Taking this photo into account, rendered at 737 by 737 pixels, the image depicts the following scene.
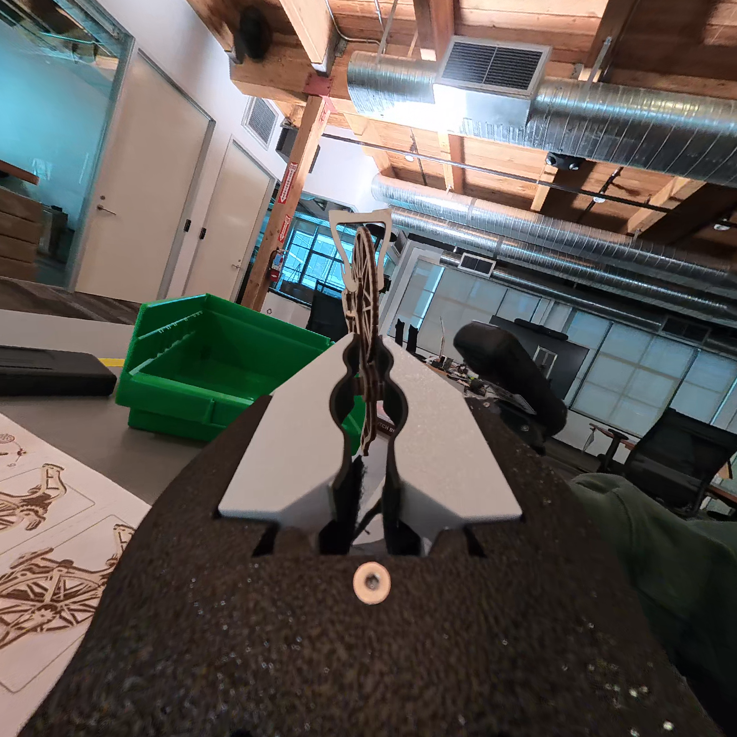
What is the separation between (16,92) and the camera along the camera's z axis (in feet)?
7.902

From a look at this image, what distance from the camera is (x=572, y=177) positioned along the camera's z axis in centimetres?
380.6

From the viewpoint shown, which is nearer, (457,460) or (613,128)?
(457,460)

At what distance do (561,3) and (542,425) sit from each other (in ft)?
11.635

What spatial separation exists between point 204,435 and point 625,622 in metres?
0.287

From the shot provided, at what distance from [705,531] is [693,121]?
2.857m

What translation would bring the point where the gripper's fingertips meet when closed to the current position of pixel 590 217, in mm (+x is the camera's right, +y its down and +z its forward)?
(3220, -2181, 4332)

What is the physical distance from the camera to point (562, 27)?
2352mm

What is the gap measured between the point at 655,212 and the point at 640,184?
0.372 meters

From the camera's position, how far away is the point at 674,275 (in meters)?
3.888

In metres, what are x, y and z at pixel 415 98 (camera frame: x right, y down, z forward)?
(0.372, -2.139, 2.446)

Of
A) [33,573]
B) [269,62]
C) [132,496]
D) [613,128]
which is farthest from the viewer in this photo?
[269,62]

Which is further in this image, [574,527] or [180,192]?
[180,192]

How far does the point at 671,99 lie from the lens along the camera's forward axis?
1907mm

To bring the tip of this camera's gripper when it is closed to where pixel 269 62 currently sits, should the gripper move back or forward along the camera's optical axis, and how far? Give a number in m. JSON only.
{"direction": "forward", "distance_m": 3.327}

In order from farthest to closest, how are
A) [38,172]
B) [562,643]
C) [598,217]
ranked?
[598,217]
[38,172]
[562,643]

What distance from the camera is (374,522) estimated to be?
0.741 feet

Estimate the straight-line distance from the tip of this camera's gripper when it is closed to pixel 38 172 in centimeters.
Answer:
418.1

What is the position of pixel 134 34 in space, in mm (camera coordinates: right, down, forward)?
(-2112, -3012, 2791)

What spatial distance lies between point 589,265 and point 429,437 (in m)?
5.813

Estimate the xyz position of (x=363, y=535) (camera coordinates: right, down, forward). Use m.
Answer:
(-0.003, 0.120, 0.223)

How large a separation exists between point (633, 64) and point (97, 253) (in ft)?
16.799

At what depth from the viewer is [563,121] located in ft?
7.028

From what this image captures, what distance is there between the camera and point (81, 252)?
3.072 m

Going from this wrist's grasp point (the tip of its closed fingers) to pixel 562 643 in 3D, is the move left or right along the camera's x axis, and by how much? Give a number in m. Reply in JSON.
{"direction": "right", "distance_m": 0.027}

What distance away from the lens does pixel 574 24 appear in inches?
90.87
